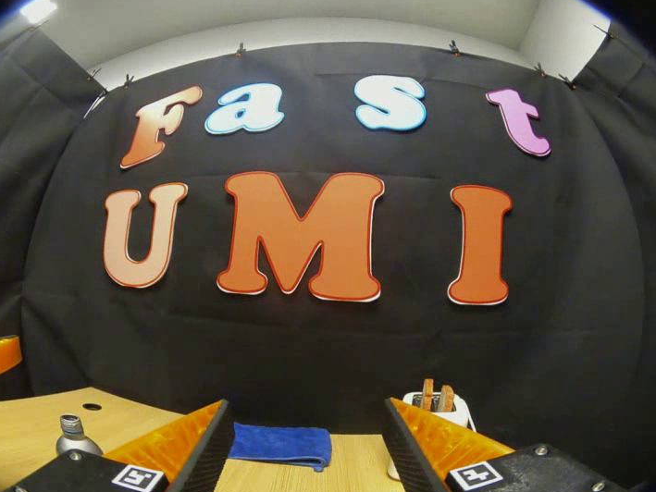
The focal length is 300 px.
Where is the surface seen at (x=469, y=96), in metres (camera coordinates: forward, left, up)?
(0.735, -0.446, 0.538)

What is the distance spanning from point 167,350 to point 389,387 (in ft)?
1.778

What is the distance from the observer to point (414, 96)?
0.751 meters

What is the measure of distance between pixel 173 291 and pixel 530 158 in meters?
1.003

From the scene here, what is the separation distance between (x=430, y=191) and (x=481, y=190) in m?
0.129

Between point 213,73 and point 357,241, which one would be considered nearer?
point 357,241

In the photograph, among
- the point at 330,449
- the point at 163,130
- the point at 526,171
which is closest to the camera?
the point at 330,449

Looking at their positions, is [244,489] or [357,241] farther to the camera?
[357,241]

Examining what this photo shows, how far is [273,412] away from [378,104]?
0.963m

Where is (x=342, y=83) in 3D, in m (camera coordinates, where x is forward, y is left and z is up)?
(0.792, -0.057, 0.576)

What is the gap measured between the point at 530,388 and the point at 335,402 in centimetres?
49.4

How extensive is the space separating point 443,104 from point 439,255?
0.520 meters

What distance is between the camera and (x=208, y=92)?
843 millimetres

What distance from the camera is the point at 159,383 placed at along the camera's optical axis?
58.9 cm

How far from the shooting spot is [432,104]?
730 millimetres

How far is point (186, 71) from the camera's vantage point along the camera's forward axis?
924mm

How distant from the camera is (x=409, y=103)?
0.741 m

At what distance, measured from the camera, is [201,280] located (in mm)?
630

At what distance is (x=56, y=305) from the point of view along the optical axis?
633 millimetres

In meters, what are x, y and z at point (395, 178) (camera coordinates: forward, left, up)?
(0.661, -0.158, 0.181)

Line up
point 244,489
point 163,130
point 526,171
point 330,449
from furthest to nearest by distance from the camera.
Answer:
point 163,130 → point 526,171 → point 330,449 → point 244,489

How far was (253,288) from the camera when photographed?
0.619m

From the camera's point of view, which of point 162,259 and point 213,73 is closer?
point 162,259
